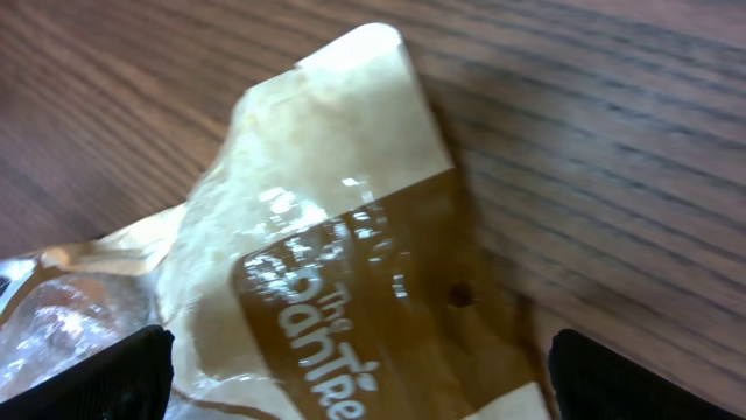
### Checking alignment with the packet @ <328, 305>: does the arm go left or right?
Left

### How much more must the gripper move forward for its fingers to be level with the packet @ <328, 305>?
Approx. 12 mm

